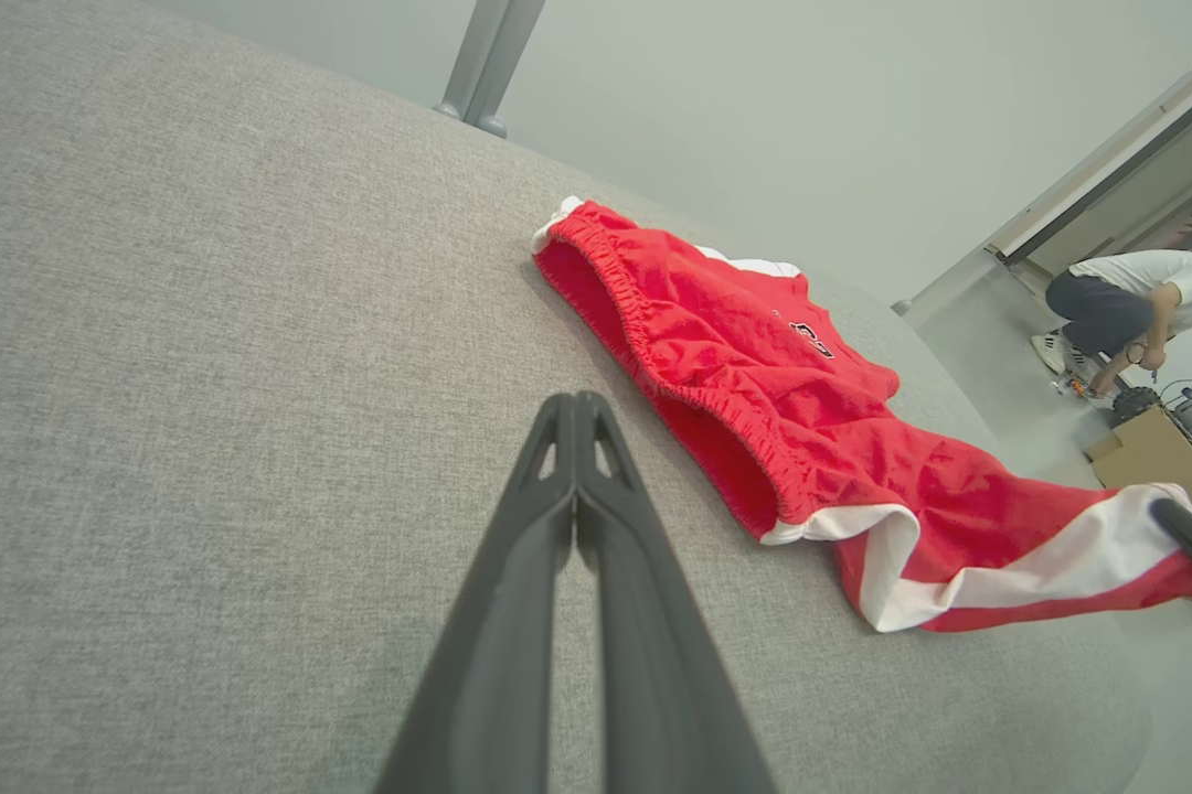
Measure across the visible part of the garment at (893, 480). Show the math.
True size: about 30.3 cm
Edges: (549, 282), (1114, 608)
Size in the image = sqrt((1114 - 549)^2 + (608 - 282)^2) = 652 px
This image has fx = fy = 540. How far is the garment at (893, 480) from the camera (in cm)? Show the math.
Distance = focal length * true size / size in the image = 540 * 30.3 / 652 = 25.1 cm
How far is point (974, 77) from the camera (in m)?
0.756
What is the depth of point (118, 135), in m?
0.216
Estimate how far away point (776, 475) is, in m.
0.223
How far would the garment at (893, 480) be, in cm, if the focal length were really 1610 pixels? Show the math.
Distance = focal length * true size / size in the image = 1610 * 30.3 / 652 = 74.8 cm
